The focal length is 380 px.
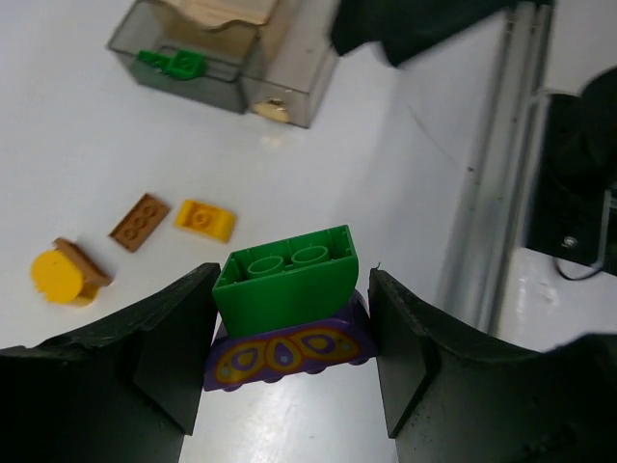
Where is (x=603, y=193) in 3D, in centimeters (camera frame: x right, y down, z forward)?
(31.5, -4.4, 39.9)

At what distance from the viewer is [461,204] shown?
16.56 inches

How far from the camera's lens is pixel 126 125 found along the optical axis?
0.463m

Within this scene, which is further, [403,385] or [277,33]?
[277,33]

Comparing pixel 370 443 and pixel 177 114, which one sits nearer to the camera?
pixel 370 443

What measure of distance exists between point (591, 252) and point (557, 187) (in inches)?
2.97

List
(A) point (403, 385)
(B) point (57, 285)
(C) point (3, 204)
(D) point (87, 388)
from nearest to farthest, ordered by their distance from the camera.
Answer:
1. (D) point (87, 388)
2. (A) point (403, 385)
3. (B) point (57, 285)
4. (C) point (3, 204)

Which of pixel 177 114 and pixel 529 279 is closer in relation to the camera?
pixel 529 279

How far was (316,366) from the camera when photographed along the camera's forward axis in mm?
130

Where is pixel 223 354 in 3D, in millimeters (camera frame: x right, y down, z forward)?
(-29, 41, 128)

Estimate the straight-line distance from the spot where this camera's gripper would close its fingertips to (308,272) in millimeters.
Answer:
30

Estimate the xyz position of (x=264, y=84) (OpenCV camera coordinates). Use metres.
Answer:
(-0.046, -0.158, 0.397)

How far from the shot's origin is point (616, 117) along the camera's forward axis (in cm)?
30.4

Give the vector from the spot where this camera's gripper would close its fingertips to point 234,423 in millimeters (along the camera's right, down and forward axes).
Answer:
(-64, 163, 208)

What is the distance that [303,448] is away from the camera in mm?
349

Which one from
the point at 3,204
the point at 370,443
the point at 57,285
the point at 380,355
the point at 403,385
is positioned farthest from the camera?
the point at 3,204

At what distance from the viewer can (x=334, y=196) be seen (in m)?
0.425

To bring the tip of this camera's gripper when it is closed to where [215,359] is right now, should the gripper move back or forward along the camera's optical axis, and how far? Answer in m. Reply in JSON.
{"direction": "back", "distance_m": 0.021}

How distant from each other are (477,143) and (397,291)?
1.282 ft

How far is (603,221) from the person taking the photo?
1.295ft

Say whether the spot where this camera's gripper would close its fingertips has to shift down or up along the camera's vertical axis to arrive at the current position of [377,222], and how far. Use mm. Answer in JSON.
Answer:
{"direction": "up", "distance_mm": 31}

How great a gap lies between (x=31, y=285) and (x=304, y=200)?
1.016 ft

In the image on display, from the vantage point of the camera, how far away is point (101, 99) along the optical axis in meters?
0.477

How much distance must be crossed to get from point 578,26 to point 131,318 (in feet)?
2.035

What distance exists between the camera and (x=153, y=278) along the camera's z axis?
0.403 meters

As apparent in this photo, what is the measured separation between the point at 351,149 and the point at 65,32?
43.0 cm

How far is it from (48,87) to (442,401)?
0.596 meters
